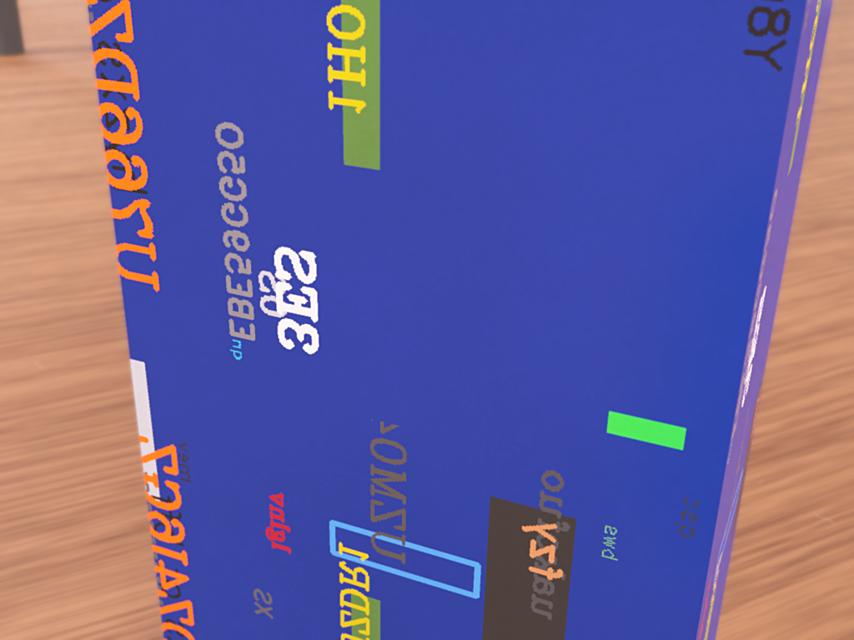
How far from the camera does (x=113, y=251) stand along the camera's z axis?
468mm

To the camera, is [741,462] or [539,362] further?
[741,462]

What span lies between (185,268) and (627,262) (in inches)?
2.63

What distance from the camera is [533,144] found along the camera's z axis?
123mm

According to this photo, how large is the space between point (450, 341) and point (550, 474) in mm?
23

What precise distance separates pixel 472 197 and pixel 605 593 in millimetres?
60

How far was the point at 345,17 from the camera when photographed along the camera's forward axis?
0.126 metres

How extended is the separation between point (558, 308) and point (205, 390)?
0.061 metres

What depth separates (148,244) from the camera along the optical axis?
0.154m

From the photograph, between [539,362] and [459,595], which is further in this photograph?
[459,595]

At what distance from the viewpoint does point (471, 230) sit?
130mm

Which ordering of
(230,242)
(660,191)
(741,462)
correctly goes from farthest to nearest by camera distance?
(741,462)
(230,242)
(660,191)

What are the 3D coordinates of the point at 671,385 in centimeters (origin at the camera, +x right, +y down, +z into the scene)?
(3.1, 0.8, 12.8)

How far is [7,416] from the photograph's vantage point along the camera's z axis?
336 millimetres

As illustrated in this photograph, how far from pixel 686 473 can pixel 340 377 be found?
1.98 inches

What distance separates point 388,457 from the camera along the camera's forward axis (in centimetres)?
15.1

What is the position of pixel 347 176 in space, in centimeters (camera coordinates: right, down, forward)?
(-1.1, -1.9, 13.5)

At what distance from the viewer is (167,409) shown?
16.6 centimetres

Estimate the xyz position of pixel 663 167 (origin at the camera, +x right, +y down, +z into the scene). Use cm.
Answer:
(2.7, -1.8, 11.7)

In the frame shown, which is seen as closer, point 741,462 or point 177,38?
point 177,38

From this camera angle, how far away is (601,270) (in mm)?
125

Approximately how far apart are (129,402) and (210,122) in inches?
8.82

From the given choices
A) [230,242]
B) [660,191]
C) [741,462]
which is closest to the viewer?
[660,191]
